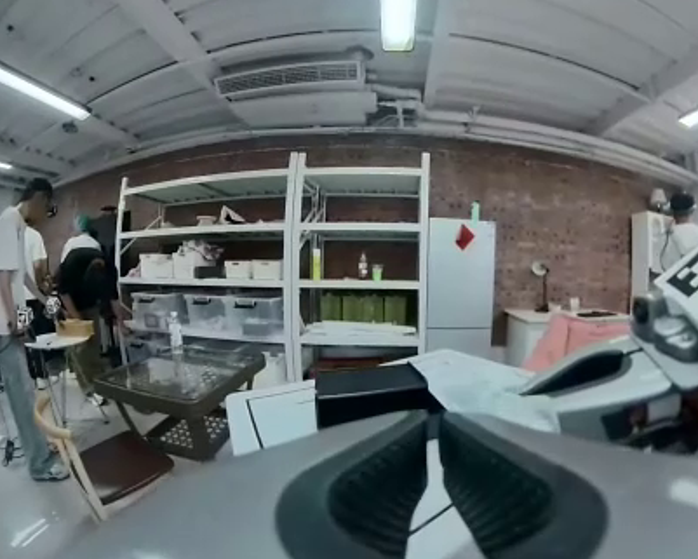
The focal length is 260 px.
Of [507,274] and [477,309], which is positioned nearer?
[477,309]

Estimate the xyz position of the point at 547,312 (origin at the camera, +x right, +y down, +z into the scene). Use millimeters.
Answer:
(1969, 344, 2127)

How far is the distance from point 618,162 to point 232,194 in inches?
171.66

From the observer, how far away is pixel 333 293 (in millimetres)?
2337

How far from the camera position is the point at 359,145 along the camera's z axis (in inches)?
100.83

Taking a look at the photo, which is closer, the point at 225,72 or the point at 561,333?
the point at 561,333

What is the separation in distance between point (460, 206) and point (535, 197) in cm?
86.0

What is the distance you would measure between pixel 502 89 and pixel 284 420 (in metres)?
2.937

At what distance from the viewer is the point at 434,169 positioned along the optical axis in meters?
2.427

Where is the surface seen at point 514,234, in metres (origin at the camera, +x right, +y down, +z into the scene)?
(1.659, -0.483, 2.294)

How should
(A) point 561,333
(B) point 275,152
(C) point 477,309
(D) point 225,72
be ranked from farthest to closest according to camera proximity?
(B) point 275,152 → (D) point 225,72 → (C) point 477,309 → (A) point 561,333

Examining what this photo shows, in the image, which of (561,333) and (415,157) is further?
(415,157)

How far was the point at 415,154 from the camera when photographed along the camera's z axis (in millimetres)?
2456

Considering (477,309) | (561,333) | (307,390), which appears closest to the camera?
(307,390)

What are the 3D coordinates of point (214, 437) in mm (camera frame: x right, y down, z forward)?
(-678, 737, 1153)

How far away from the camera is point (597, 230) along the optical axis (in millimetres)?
2077

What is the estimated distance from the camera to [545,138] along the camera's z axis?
1.931m

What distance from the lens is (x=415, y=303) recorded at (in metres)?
2.218

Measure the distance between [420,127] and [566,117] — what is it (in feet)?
5.637

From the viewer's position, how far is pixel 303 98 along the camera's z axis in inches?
82.22

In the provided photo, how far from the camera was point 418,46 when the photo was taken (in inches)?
64.23

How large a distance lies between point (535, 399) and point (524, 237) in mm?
2764

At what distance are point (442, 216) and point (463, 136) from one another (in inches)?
33.18
